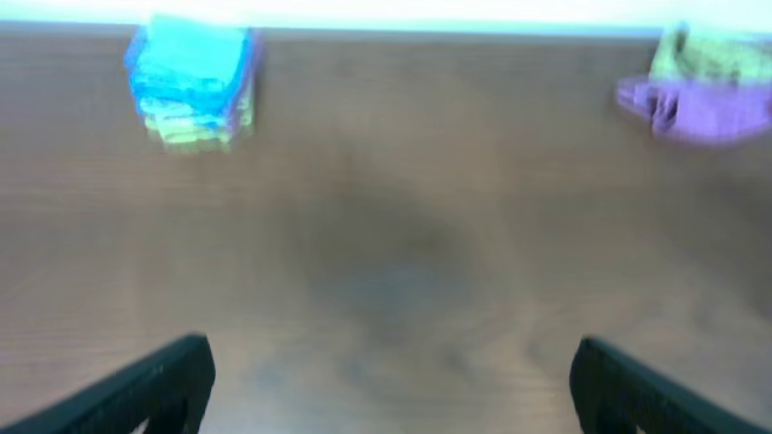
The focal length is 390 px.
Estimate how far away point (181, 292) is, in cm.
43.6
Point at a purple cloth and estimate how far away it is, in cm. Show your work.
Position in the image: (708, 115)
Edges: (691, 142), (695, 83)
Apparent size = sqrt((695 - 691)^2 + (142 - 83)^2) = 59 px
True size ≈ 10.1 cm
Distance from the camera = focal length * true size / apparent size = 390 * 10.1 / 59 = 66.8 cm
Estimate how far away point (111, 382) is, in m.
0.067
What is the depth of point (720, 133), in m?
0.640
